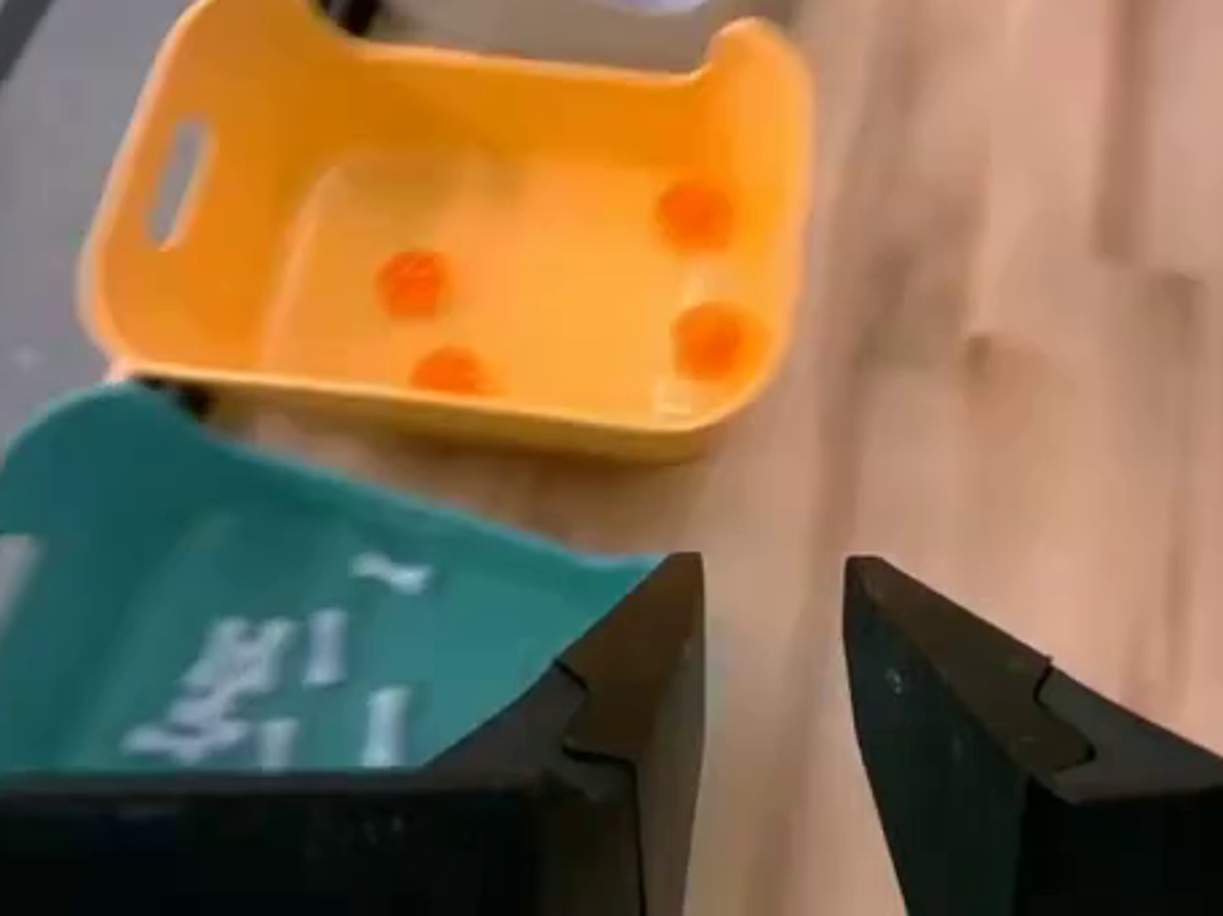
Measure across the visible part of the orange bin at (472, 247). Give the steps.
True size: about 20.7 cm
Edge pixels: (108, 182), (797, 250)
Size in pixels = sqrt((797 - 108)^2 + (250 - 182)^2) = 692 px
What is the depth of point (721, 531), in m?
0.309
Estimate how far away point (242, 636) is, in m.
0.288
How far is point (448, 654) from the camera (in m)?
0.290
